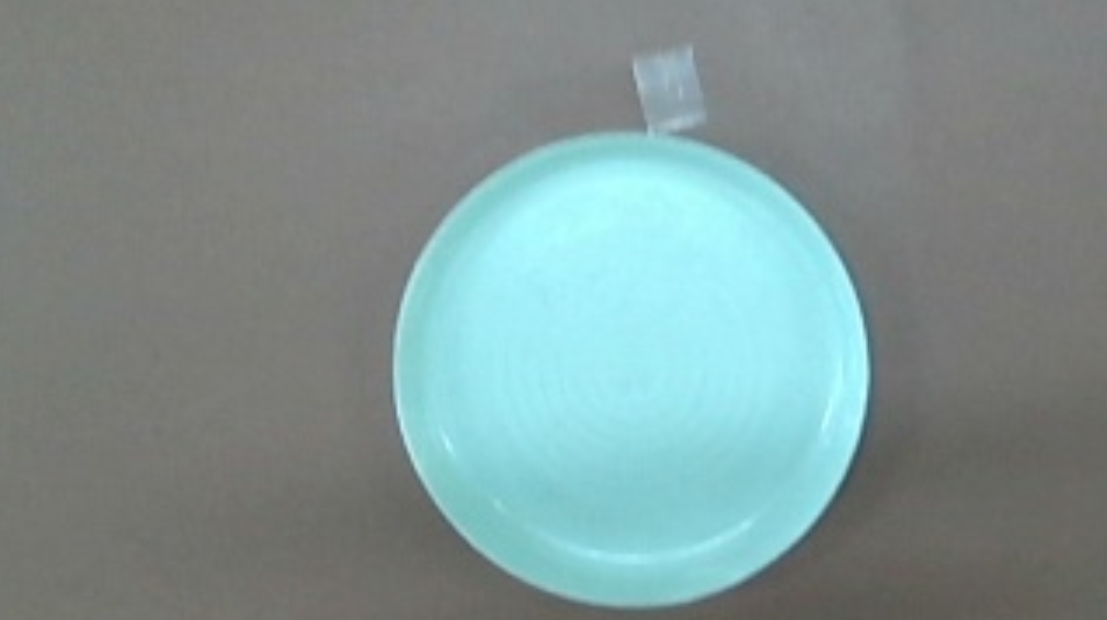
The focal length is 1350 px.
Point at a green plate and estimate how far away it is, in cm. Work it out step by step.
Position in the image: (635, 350)
Opposite edges: (463, 201), (798, 536)
Span in pixels = √((798 - 463)² + (536 - 201)²) = 474 px
Physical span ≈ 18.3 cm
Depth = focal length · physical span / span in pixels = 1350 · 18.3 / 474 = 52.1 cm
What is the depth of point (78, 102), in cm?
54.0
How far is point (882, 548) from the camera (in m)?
0.536
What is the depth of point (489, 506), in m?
0.544
